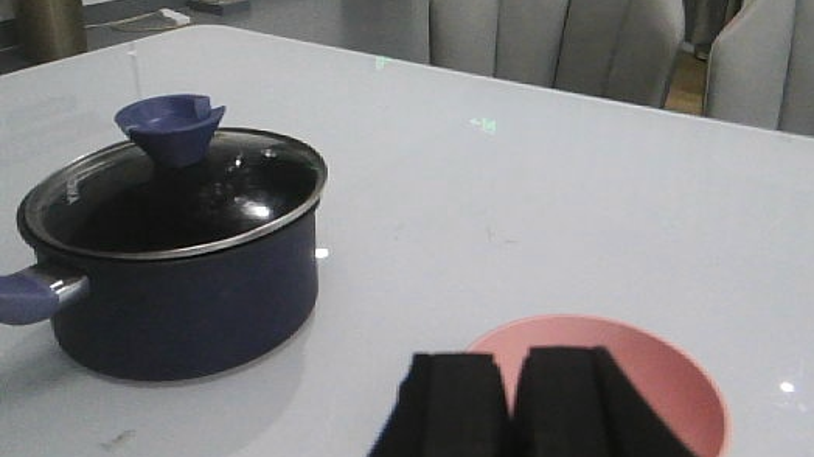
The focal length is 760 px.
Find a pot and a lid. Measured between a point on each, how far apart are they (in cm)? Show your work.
Pot: at (171, 240), depth ≈ 41.1 cm
Lid: at (267, 171), depth ≈ 50.9 cm
Gap across the image ≈ 4.6 cm
Depth gap = 50.9 - 41.1 = 9.8 cm
Straight-line distance = sqrt(gap across the image^2 + depth gap^2) = sqrt(4.6^2 + 9.8^2) = 10.8 cm
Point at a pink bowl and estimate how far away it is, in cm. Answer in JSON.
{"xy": [678, 389], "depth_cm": 39.6}
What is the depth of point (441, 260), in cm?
58.7
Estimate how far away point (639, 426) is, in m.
0.09
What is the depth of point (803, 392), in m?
0.47
